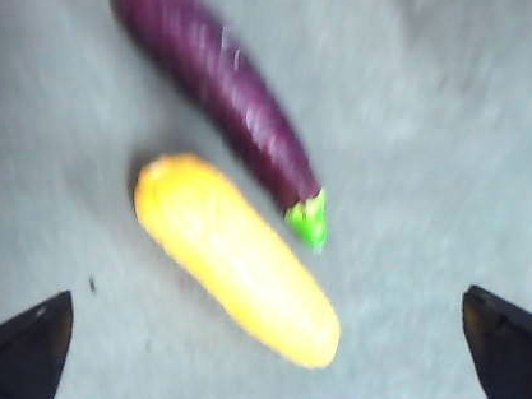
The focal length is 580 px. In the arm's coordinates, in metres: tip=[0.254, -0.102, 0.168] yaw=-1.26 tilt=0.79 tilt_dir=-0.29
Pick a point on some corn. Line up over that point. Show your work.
Corn: pixel (235, 256)
Going straight down, the gripper lands at: (100, 330)
Gap right in the picture ≈ 0.048 m
Gap up in the picture ≈ 0.031 m
Picture right, in the arm's axes = (cos(yaw), sin(yaw)) = (cos(-1.26), sin(-1.26)) = (0.306, -0.952)
Picture up, in the arm's axes = (-sin(yaw), cos(yaw)) = (0.952, 0.306)
Move = gap right * picture right + gap up * picture up = 0.048 * (0.306, -0.952) + 0.031 * (0.952, 0.306) = (0.044, -0.036) m
Goal = tip + move = (0.254, -0.102) + (0.044, -0.036) = (0.298, -0.138) m
Distance to move = sqrt(0.044^2 + (-0.036)^2) = 0.057 m
Lined up before the move (within 0.02 m)? 0.057 >= 0.02, so no
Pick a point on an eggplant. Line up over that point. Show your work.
Eggplant: pixel (222, 87)
Going straight down, the gripper lands at: (100, 330)
Gap right in the picture ≈ 0.041 m
Gap up in the picture ≈ 0.115 m
Picture right, in the arm's axes = (cos(yaw), sin(yaw)) = (cos(-1.26), sin(-1.26)) = (0.306, -0.952)
Picture up, in the arm's axes = (-sin(yaw), cos(yaw)) = (0.952, 0.306)
Move = gap right * picture right + gap up * picture up = 0.041 * (0.306, -0.952) + 0.115 * (0.952, 0.306) = (0.122, -0.004) m
Goal = tip + move = (0.254, -0.102) + (0.122, -0.004) = (0.376, -0.106) m
Distance to move = sqrt(0.122^2 + (-0.004)^2) = 0.122 m
Lined up before the move (within 0.02 m)? 0.122 >= 0.02, so no
